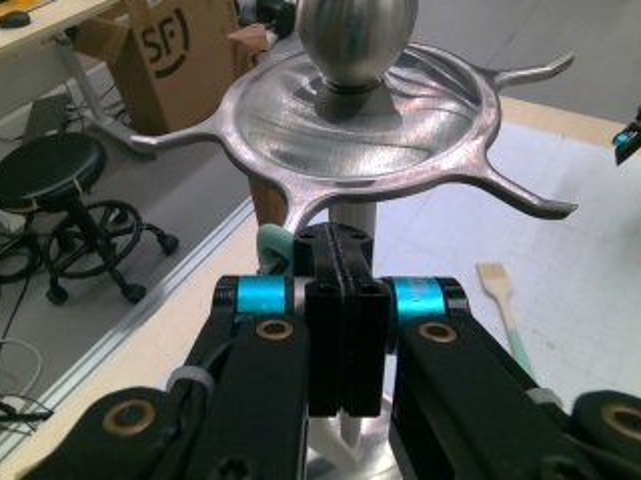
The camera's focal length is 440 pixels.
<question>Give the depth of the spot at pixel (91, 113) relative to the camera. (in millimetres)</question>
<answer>From the lens, the spot at pixel (91, 113) is about 1963 mm away.</answer>
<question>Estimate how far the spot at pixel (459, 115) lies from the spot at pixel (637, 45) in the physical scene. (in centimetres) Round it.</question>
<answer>The spot at pixel (637, 45) and the spot at pixel (459, 115) sit about 251 cm from each other.</answer>
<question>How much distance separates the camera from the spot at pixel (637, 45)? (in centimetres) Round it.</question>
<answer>The spot at pixel (637, 45) appears at a camera distance of 205 cm.</answer>
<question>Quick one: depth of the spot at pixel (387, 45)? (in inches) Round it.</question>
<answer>The z-distance from the camera to the spot at pixel (387, 45) is 5 in.</answer>
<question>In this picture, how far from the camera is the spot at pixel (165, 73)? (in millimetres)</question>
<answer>The camera sees the spot at pixel (165, 73) at a depth of 1615 mm.</answer>
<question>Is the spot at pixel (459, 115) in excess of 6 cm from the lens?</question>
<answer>Yes</answer>
